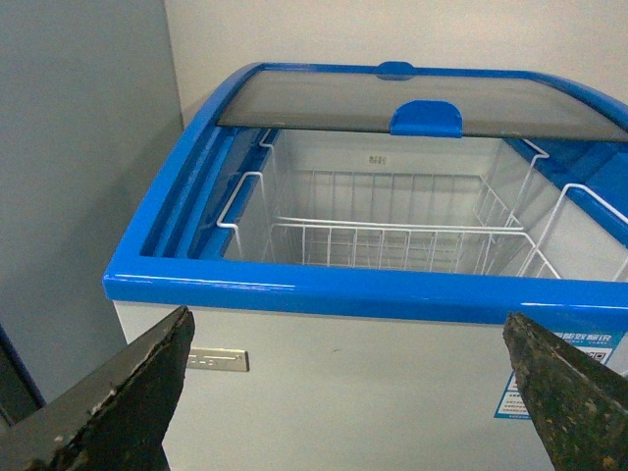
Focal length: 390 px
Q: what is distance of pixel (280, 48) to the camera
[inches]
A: It's 28.9 inches away.
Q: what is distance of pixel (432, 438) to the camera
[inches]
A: It's 13.5 inches away.
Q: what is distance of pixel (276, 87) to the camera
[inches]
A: It's 23.4 inches away.
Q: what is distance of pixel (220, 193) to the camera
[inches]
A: It's 16.6 inches away.
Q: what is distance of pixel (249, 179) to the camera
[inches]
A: It's 19.5 inches away.
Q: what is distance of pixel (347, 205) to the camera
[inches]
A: It's 32.5 inches away.
